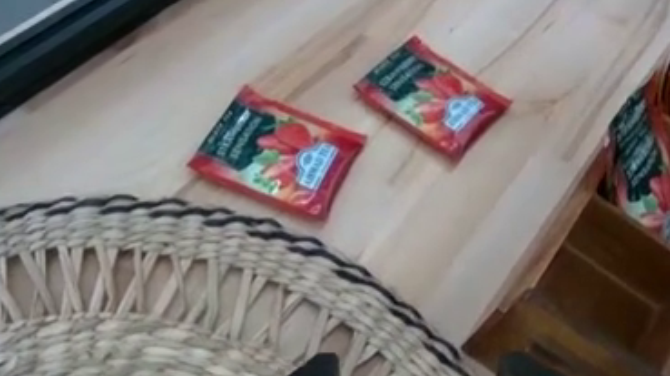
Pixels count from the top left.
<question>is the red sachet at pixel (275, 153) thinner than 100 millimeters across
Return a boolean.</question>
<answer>True</answer>
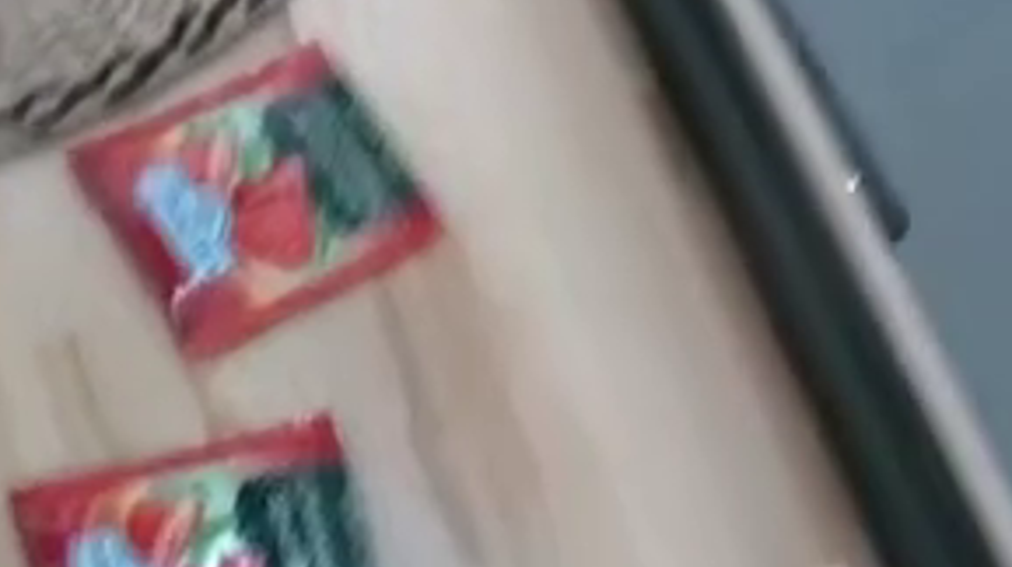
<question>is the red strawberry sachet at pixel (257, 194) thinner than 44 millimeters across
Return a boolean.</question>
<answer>False</answer>
